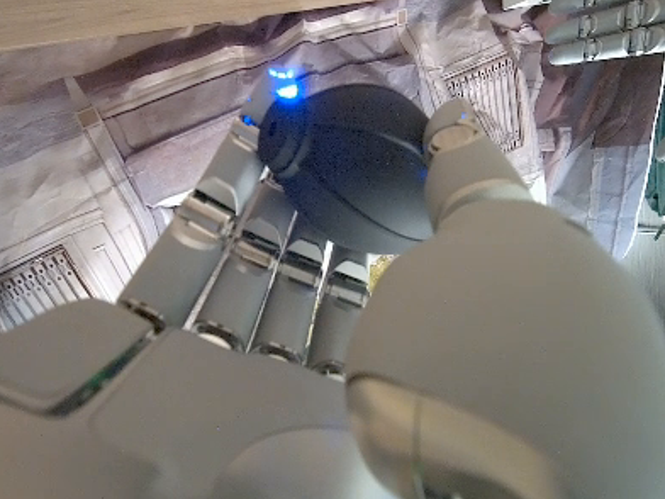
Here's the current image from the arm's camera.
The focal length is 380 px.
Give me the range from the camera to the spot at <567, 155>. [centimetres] 97.3 centimetres
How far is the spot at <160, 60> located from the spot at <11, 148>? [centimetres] 21.9 centimetres
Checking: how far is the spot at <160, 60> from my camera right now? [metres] 0.531 metres
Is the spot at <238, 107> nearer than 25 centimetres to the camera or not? nope
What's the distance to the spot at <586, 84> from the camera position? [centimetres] 96.5 centimetres
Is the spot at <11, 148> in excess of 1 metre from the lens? nope
